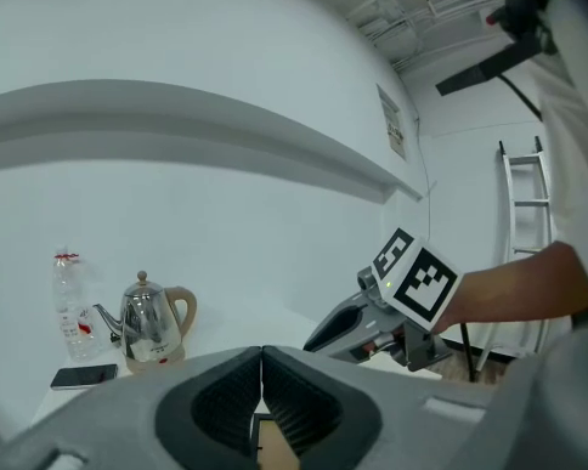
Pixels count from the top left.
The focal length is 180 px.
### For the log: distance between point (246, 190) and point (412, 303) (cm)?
The real-world distance between point (246, 190) and point (412, 303) is approximately 62.6 centimetres.

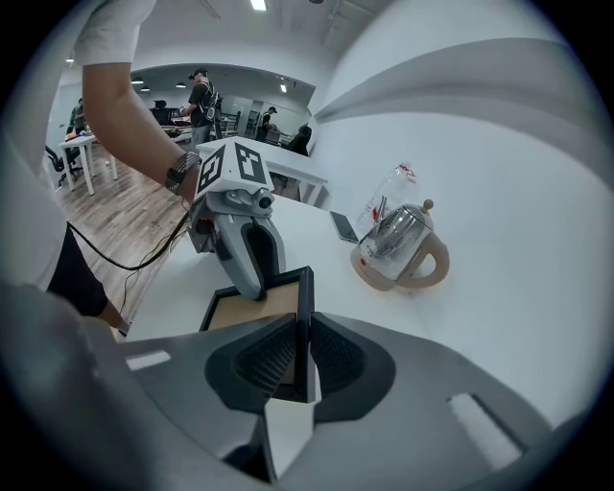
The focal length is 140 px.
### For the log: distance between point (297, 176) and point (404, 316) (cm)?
The real-world distance between point (297, 176) and point (404, 316) is approximately 106.0 centimetres.

